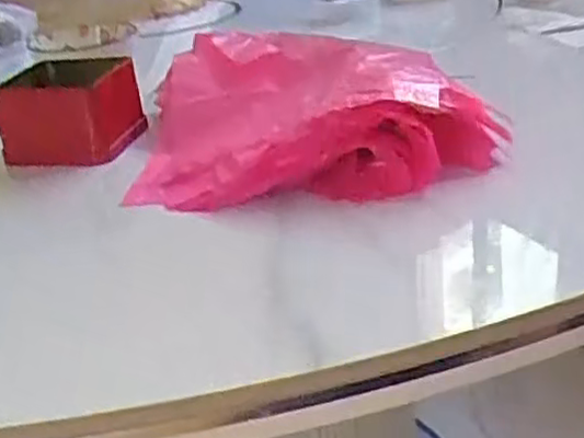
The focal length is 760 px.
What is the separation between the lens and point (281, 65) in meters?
0.61

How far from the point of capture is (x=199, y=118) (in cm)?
60.1

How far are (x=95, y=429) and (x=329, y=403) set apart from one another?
0.11 meters

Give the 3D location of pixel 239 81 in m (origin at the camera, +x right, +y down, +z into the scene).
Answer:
(-0.042, -0.111, 0.613)

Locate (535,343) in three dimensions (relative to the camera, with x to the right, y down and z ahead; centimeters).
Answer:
(12.2, 6.2, 37.9)

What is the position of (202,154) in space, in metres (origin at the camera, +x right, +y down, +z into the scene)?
(-0.067, -0.048, 0.566)

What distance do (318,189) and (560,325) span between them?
0.19 m

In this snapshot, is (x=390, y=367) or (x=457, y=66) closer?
(x=390, y=367)

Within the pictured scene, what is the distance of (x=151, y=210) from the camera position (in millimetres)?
529

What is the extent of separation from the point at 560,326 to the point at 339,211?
0.590 feet

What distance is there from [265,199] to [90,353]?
0.22 meters

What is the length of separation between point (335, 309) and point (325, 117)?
0.544 feet

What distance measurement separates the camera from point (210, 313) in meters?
0.60

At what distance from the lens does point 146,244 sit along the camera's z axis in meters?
0.56

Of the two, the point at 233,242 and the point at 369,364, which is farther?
the point at 233,242

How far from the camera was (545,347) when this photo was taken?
38.3cm

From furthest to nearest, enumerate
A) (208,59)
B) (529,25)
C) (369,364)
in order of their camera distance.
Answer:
(529,25) → (208,59) → (369,364)

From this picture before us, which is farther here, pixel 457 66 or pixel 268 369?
pixel 457 66

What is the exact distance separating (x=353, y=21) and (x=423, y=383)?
2.431ft

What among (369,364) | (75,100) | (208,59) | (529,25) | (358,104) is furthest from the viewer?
(529,25)

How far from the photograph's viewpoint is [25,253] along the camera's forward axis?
22.85 inches

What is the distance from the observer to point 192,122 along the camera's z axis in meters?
0.60

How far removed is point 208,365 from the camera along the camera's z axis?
0.63 metres
